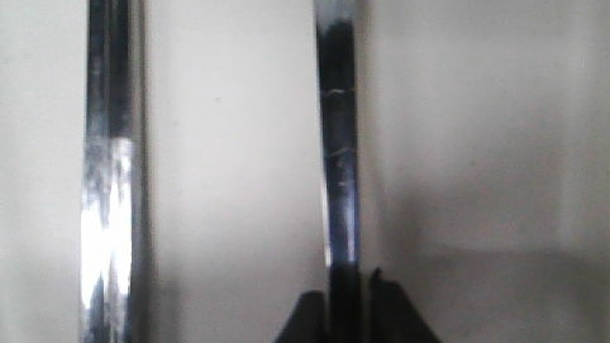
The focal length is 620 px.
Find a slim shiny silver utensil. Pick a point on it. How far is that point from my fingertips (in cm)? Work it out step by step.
Where the fingertips would meet: pixel (356, 334), depth ≈ 11.7 cm
Slim shiny silver utensil: pixel (112, 228), depth ≈ 12.5 cm
Ahead = object depth - fingertip depth = 12.5 - 11.7 = 0.8 cm
Right of the fingertips ≈ -4.9 cm
Down from the fingertips ≈ -1.9 cm
Straight-line distance = sqrt(ahead^2 + right^2 + down^2) = sqrt(0.8^2 + (-4.9)^2 + (-1.9)^2) = 5.3 cm
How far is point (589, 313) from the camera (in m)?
0.12
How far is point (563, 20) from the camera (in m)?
0.12
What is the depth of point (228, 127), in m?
0.12
